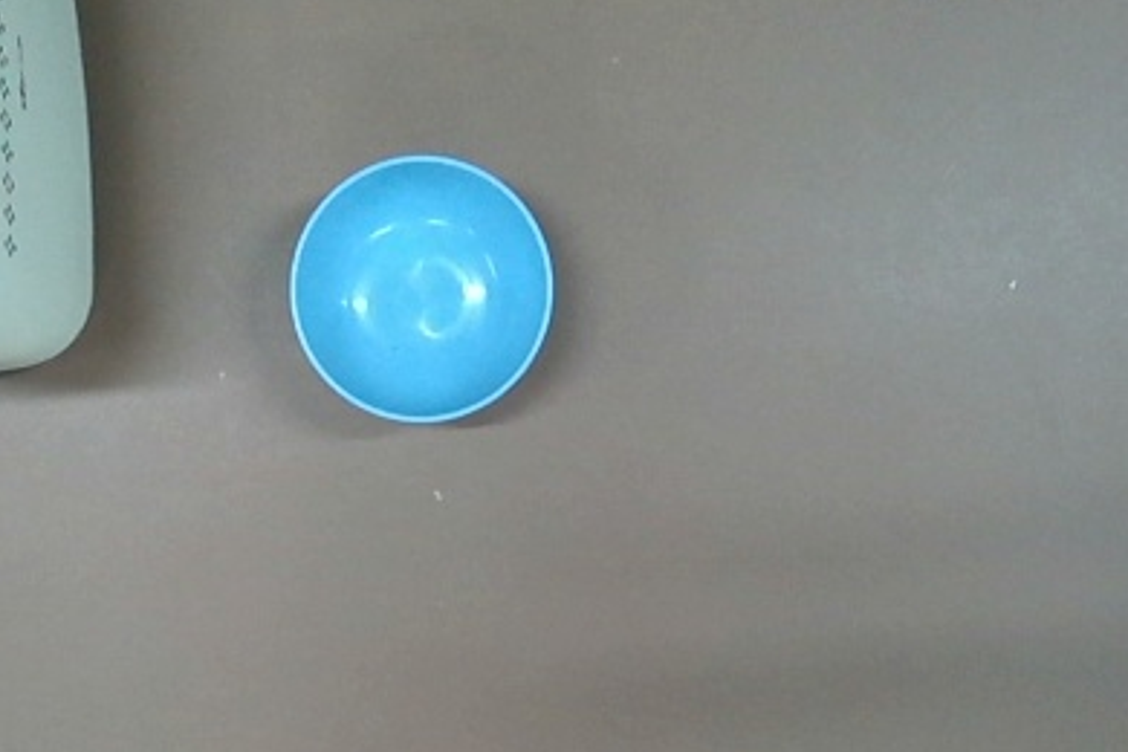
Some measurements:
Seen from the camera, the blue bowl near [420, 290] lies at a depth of 60.9 cm.
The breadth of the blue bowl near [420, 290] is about 13.5 cm.
